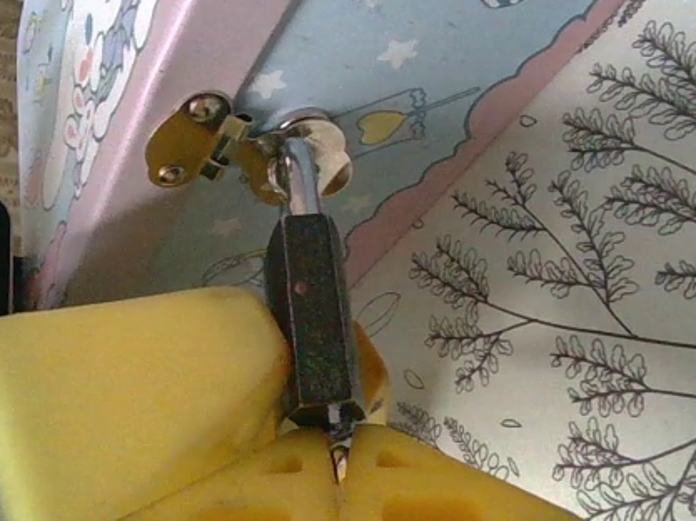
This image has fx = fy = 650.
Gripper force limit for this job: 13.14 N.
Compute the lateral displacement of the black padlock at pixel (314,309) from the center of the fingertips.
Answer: 3 millimetres left
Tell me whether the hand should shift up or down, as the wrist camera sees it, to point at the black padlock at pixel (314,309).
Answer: up
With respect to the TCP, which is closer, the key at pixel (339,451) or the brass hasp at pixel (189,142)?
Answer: the key
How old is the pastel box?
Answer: Can't tell from the photo.
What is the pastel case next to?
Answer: A white surface with leafy drawings.
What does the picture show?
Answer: Yellow gripper fingers are by a dark padlock-like object at the metal latch of a pastel patterned case, with a leaf-print surface alongside.
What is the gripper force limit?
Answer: 13.14 N.
